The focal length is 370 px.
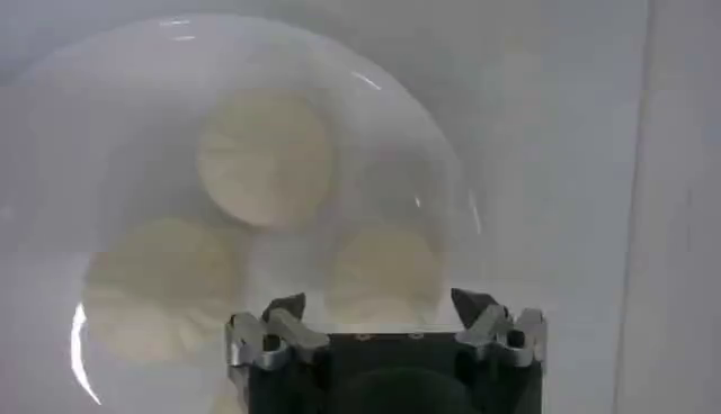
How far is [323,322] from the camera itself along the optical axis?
237 mm

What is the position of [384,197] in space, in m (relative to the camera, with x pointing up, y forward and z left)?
(0.010, 0.243, -0.014)

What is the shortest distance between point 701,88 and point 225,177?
371 mm

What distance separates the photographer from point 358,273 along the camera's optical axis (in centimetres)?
24.3

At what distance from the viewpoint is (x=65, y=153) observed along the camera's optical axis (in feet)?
0.641

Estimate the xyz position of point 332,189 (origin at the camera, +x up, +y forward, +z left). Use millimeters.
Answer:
(15, 236, 19)

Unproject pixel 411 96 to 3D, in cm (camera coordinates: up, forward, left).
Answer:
(8.1, 25.6, -3.4)

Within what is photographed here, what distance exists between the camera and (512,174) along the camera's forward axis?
10.93 inches

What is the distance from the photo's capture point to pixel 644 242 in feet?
0.993

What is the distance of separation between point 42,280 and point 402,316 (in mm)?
210

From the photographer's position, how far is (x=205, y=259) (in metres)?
0.218

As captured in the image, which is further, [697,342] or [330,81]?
[697,342]

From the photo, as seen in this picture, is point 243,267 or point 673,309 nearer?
point 243,267

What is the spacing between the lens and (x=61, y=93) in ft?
0.622

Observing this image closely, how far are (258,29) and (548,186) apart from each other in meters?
0.234

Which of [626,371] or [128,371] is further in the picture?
[626,371]

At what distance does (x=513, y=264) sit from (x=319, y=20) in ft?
0.725

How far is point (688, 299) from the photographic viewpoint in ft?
0.985

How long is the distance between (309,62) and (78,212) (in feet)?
0.503

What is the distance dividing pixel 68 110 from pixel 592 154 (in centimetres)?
36.0

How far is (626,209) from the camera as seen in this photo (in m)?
0.308
